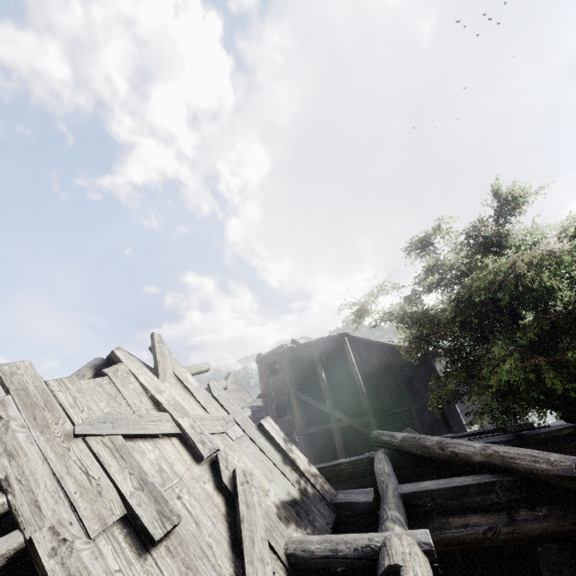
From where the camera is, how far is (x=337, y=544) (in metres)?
3.60

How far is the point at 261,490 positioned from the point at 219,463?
796 mm

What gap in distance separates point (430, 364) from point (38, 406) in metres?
21.2

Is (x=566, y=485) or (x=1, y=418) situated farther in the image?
(x=566, y=485)

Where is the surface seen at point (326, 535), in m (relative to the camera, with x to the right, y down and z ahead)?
(0.50, 3.25, 3.78)

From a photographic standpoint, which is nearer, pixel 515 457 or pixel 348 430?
pixel 515 457

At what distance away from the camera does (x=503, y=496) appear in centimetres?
455

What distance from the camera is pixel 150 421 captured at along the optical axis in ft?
13.7

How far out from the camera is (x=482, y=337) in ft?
45.7

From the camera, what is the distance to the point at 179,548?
10.2 ft

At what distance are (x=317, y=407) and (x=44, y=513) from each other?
2022 cm

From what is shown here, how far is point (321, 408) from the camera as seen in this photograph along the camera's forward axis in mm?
19078

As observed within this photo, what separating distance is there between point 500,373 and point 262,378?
15.8 m

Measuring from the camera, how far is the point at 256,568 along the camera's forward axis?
3.26 meters

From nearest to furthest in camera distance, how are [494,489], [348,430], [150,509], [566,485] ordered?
[150,509] < [566,485] < [494,489] < [348,430]

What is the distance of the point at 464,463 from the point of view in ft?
18.0

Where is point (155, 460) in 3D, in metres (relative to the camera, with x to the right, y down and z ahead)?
(-1.76, 2.28, 3.81)

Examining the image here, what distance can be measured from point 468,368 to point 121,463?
13233 mm

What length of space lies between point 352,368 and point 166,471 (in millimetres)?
16969

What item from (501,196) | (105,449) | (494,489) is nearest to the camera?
(105,449)

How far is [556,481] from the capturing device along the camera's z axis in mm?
4141

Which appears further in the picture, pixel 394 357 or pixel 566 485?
pixel 394 357

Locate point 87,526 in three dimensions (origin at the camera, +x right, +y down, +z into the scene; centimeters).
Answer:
(-193, 230, 278)
